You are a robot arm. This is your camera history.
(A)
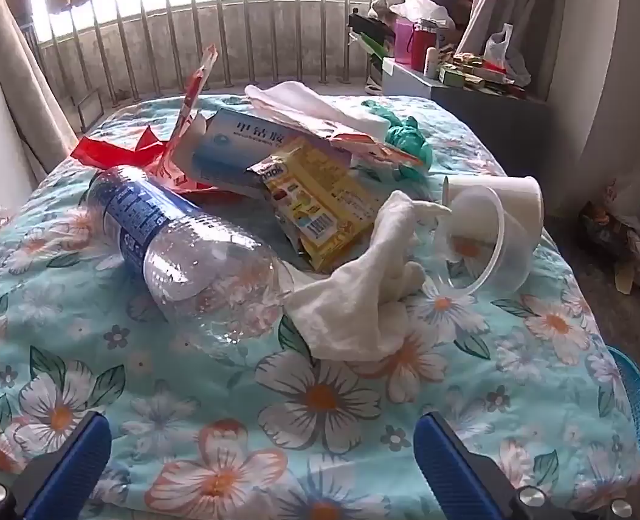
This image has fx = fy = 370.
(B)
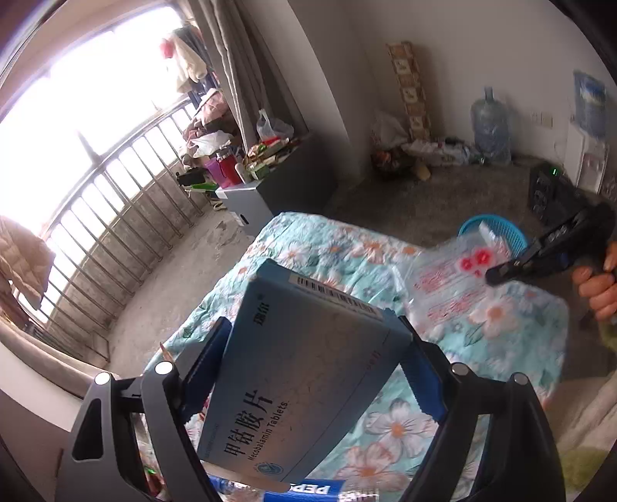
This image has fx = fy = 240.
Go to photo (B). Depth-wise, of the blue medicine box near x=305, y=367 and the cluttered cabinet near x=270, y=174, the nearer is the blue medicine box.
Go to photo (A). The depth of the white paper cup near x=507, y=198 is 29.5 centimetres.
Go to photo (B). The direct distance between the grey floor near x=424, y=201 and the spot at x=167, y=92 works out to 247.3 centimetres.
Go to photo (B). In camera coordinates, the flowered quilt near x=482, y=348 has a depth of 21.3 centimetres.
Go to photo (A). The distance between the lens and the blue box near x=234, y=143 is 32.1 centimetres.
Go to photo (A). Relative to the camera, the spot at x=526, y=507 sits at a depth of 5.9 centimetres.
